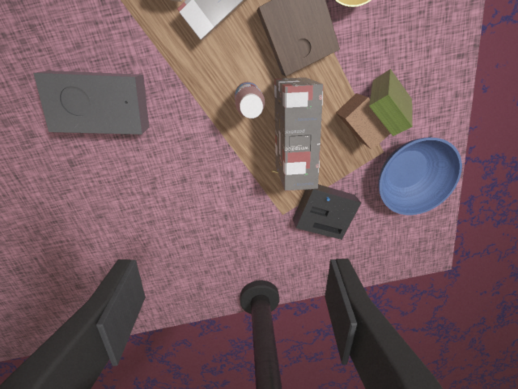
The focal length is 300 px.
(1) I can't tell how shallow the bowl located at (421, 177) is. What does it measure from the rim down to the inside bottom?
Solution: 4 centimeters.
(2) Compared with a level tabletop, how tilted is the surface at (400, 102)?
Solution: 57 degrees.
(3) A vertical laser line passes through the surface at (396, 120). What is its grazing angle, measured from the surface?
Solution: 58 degrees.
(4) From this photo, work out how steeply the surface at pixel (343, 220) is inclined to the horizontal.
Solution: 0 degrees.
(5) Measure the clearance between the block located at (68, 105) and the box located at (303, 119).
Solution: 21 centimeters.
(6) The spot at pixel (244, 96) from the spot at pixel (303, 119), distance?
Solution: 9 centimeters.
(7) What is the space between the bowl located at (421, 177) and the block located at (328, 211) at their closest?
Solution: 4 centimeters.
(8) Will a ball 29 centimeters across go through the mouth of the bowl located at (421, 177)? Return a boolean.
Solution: False
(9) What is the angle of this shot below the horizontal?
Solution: 64 degrees.
